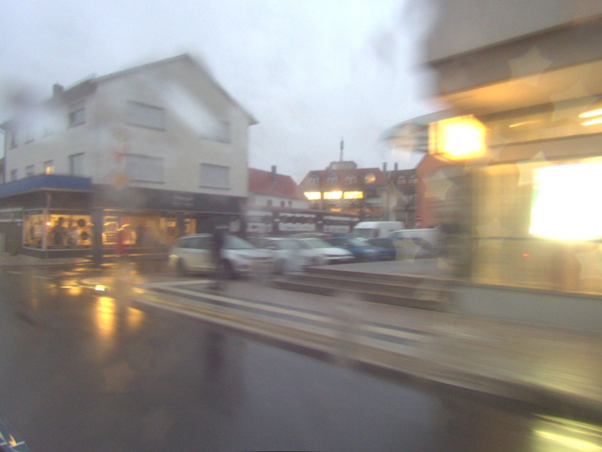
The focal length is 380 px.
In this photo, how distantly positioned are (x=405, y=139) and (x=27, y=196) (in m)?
23.7

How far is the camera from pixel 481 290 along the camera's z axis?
271 inches

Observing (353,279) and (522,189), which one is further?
(353,279)

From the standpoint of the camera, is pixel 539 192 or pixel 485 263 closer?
pixel 539 192

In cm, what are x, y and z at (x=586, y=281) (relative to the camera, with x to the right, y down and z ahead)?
(460, 87, 629)

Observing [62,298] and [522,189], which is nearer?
[522,189]

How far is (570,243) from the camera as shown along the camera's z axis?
20.5 ft

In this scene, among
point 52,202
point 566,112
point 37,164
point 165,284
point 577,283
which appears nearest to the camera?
point 577,283

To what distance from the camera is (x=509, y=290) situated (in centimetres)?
661

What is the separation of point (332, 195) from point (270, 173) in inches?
726

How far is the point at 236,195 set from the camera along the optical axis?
27569 millimetres

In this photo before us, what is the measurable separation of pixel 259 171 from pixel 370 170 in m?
24.0

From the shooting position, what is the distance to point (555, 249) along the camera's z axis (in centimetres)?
657

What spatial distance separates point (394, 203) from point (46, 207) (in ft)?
214

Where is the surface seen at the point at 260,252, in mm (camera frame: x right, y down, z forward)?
(-1339, 857, 12398)

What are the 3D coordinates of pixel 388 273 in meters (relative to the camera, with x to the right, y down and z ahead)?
(1.99, 1.05, 8.68)

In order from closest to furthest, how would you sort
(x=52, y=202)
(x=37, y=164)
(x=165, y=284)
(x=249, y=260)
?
(x=165, y=284), (x=249, y=260), (x=52, y=202), (x=37, y=164)

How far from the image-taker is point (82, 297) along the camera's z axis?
2194 centimetres

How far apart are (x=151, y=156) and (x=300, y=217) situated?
1970 centimetres

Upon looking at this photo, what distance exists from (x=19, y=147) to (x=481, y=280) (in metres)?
34.2

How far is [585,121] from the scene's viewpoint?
6.34m

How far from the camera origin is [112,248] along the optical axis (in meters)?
23.5

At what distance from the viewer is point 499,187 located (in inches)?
266
